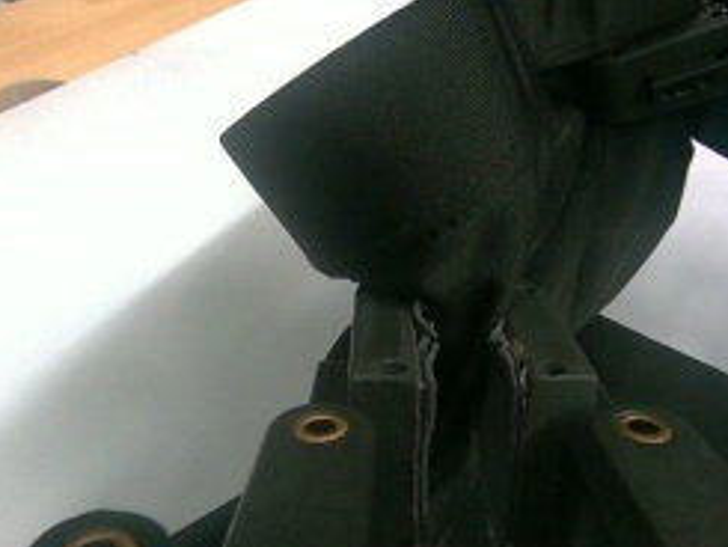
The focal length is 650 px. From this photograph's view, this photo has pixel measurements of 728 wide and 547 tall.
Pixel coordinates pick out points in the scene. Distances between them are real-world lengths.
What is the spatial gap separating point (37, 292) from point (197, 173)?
9.0 cm

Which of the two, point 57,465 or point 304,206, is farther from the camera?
point 57,465

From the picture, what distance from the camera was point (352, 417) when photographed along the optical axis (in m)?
0.073

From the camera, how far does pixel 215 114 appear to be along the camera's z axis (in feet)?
1.085

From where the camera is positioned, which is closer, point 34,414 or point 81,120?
point 34,414

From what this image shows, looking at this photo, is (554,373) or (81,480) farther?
(81,480)

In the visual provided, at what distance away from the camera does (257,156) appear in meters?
0.098

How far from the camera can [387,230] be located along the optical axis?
0.315 feet

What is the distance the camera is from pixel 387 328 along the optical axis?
0.091 metres

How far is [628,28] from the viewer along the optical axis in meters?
0.172

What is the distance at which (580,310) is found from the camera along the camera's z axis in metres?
0.162

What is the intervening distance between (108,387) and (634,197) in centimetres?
17.8

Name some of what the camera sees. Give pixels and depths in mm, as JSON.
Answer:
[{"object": "black fabric bag", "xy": [453, 159], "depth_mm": 95}, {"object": "white counter", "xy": [7, 307], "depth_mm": 235}]

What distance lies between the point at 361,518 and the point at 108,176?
264mm

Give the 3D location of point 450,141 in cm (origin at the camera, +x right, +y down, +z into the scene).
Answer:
(1.3, -1.9, 9.5)

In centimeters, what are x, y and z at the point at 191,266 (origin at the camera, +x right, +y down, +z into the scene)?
(-6.9, -0.3, 26.3)

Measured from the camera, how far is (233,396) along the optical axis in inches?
8.89

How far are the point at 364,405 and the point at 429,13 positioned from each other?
0.057m
